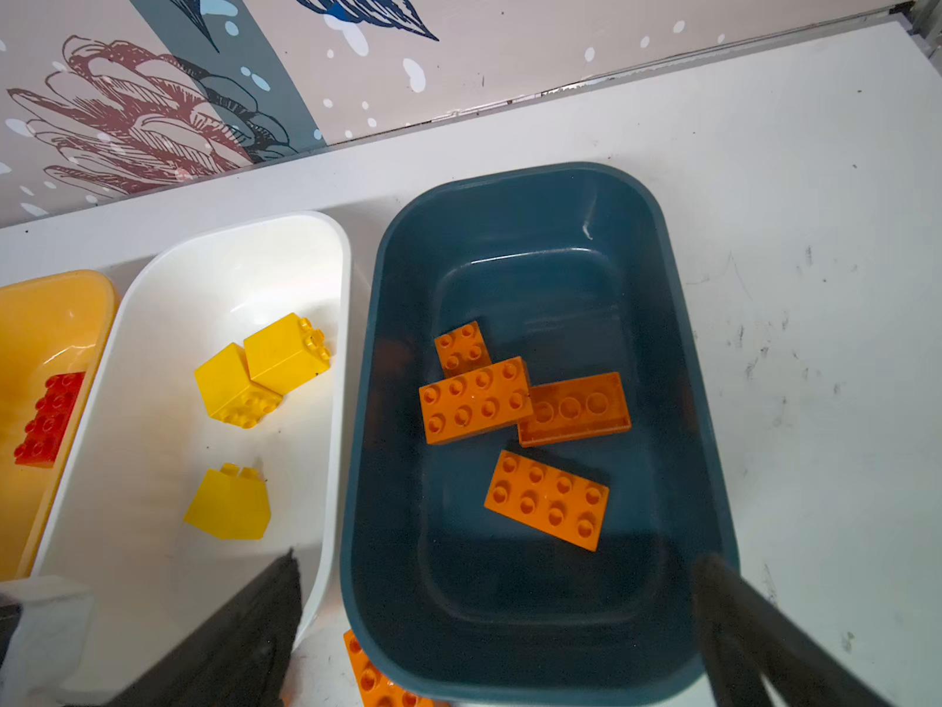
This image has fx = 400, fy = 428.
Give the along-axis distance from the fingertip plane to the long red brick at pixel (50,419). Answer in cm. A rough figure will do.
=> 17 cm in the pointing direction.
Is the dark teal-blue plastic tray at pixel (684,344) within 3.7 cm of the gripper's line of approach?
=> No.
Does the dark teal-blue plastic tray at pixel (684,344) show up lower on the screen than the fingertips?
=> No.
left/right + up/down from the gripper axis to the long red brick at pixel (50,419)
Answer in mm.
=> Go 323 mm left and 82 mm down.
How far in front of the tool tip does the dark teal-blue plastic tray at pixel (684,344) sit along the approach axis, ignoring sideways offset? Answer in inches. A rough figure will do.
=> Around 4 in forward.
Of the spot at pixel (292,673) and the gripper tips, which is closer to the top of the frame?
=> The gripper tips are closer to the top edge than the spot at pixel (292,673).
